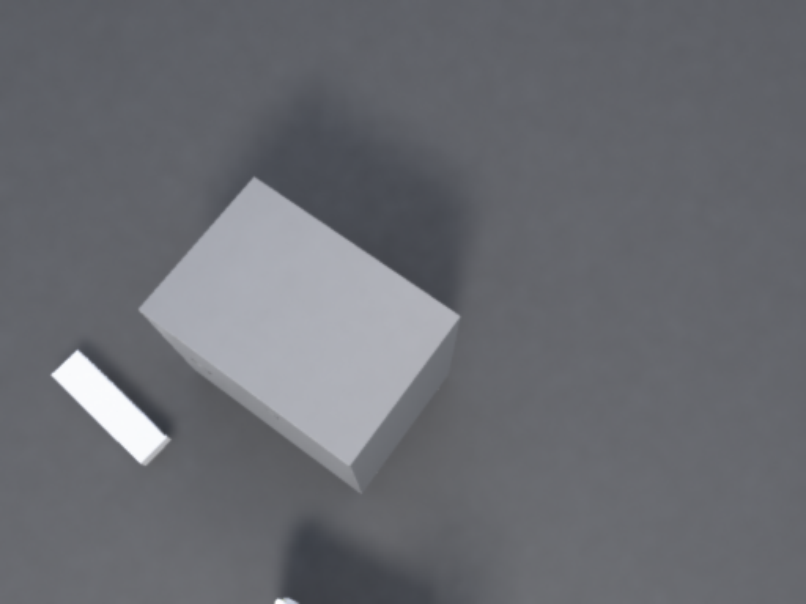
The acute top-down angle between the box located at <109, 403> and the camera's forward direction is 48 degrees.
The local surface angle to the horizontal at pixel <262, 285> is 0 degrees.
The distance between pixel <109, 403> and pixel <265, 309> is 12.9 centimeters.
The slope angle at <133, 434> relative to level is 0 degrees.
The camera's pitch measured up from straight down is 19 degrees.
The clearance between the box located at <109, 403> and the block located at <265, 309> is 3.4 centimeters.
